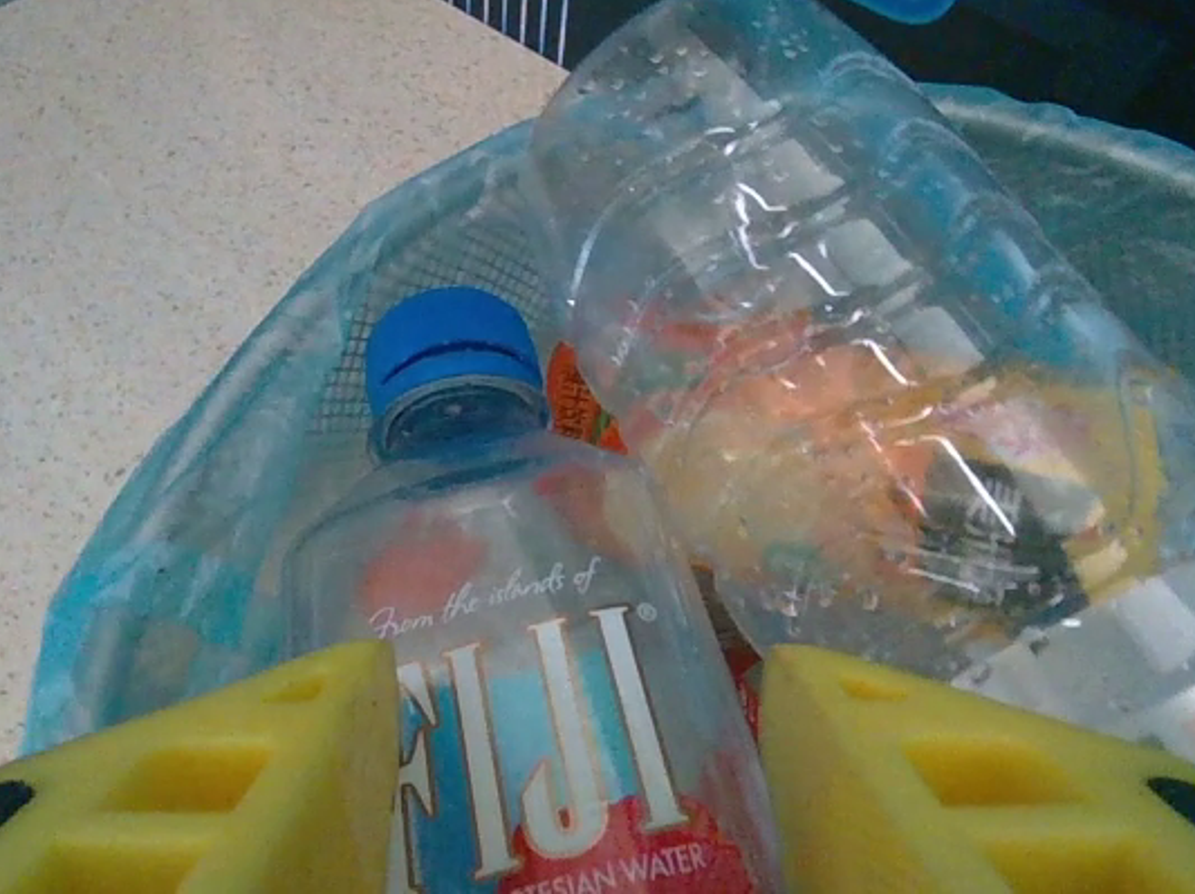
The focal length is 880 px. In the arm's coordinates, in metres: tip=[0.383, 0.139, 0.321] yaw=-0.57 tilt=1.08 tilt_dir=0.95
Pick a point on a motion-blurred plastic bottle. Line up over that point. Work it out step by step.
Motion-blurred plastic bottle: pixel (552, 659)
Going straight down, the gripper lands at: (565, 740)
Error right in the picture ≈ -0.002 m
Error up in the picture ≈ 0.011 m
Picture right, in the arm's axes = (cos(yaw), sin(yaw)) = (cos(-0.57), sin(-0.57)) = (0.842, -0.540)
Picture up, in the arm's axes = (-sin(yaw), cos(yaw)) = (0.540, 0.842)
Move = error right × picture right + error up × picture up = -0.002 × (0.842, -0.540) + 0.011 × (0.540, 0.842) = (0.004, 0.010) m
New position = tip + move = (0.383, 0.139) + (0.004, 0.010) = (0.387, 0.149) m
Distance to move = √(0.004² + 0.010²) = 0.011 m
Lined up before the move (within 0.02 m)? 0.011 < 0.02, so yes
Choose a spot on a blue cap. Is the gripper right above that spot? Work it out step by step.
Blue cap: pixel (454, 332)
Going straight down, the gripper lands at: (565, 740)
Error right in the picture ≈ -0.019 m
Error up in the picture ≈ 0.069 m
Picture right, in the arm's axes = (cos(yaw), sin(yaw)) = (cos(-0.57), sin(-0.57)) = (0.842, -0.540)
Picture up, in the arm's axes = (-sin(yaw), cos(yaw)) = (0.540, 0.842)
Move = error right × picture right + error up × picture up = -0.019 × (0.842, -0.540) + 0.069 × (0.540, 0.842) = (0.021, 0.068) m
New position = tip + move = (0.383, 0.139) + (0.021, 0.068) = (0.404, 0.207) m
Distance to move = √(0.021² + 0.068²) = 0.071 m
Lined up (within 0.02 m)? 0.071 ≥ 0.02, so no
